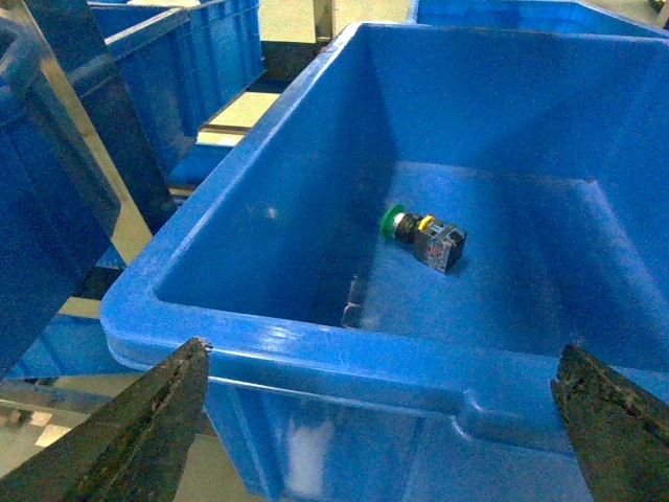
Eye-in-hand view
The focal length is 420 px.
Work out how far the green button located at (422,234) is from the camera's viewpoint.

0.387 m

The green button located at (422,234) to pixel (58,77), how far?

0.289 m

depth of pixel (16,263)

0.303 m

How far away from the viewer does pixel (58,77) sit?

0.211 m

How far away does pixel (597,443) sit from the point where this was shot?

0.086 m

